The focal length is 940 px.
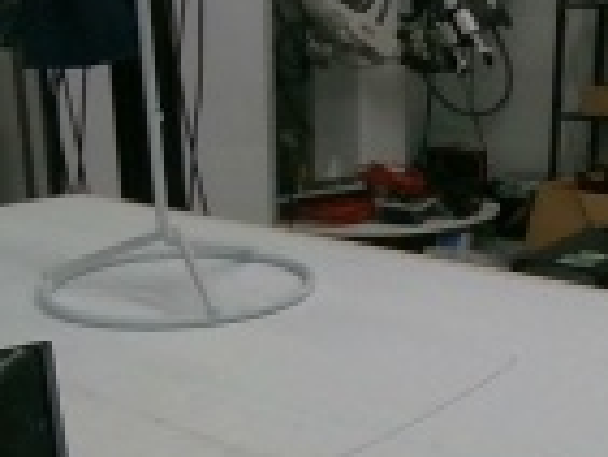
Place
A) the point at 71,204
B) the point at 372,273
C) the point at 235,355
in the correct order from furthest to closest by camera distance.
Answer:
the point at 71,204
the point at 372,273
the point at 235,355

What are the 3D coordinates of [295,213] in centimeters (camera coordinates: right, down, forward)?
(-1.8, -4.1, 300.9)

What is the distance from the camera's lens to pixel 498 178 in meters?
3.51

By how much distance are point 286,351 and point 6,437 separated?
313 mm

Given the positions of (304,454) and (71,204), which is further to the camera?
(71,204)

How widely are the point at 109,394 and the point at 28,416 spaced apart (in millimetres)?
271

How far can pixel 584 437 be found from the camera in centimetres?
30.1

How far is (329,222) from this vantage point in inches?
118.60

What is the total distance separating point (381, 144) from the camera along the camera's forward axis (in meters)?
3.31

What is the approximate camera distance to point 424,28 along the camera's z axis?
3109 mm

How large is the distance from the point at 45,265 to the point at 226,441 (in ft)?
0.89

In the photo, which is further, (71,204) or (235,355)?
(71,204)

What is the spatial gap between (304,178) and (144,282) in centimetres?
269.9

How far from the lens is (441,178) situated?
3.33m

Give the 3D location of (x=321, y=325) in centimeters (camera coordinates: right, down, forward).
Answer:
(0.9, 4.5, 42.6)

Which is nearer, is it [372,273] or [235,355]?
[235,355]

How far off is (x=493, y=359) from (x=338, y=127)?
287.6cm

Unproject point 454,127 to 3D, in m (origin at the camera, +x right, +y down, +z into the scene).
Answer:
(0.582, -0.380, 3.594)

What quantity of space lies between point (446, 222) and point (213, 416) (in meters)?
2.72

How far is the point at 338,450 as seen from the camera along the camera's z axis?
0.30m

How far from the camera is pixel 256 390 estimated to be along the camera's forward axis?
13.99 inches

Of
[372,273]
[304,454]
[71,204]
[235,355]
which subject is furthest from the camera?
[71,204]

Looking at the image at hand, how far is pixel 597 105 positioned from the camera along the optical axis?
3074mm
